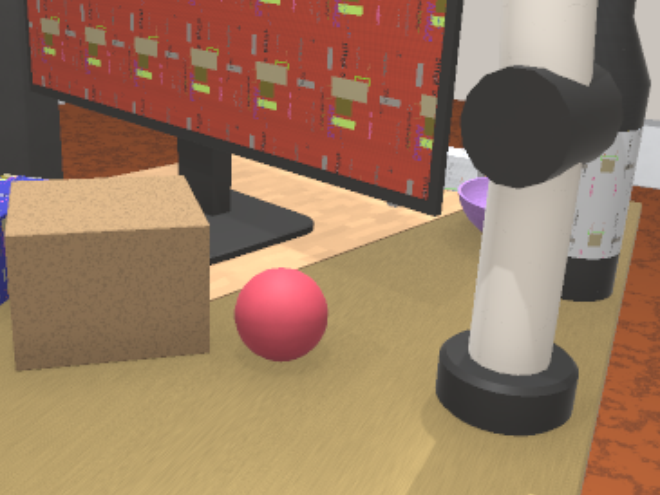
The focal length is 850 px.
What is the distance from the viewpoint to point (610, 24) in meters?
0.68

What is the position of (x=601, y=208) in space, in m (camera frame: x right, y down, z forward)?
(0.225, -0.032, 0.710)

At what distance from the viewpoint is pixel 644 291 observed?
2.66 m

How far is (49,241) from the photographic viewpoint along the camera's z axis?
548 mm

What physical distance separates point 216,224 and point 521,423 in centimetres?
40.7

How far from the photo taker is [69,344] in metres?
0.58

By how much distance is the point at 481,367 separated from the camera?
21.50 inches

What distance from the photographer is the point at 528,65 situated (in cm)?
47.7

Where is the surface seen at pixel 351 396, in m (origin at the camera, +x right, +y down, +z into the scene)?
(0.014, 0.100, 0.571)

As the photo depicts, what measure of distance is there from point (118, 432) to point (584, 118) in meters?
0.33

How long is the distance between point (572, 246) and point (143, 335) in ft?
1.20

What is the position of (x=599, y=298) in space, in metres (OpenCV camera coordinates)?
(0.233, 0.045, 0.744)

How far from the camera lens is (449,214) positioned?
0.94m

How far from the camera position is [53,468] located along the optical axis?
0.48 metres

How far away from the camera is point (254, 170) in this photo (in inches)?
41.84
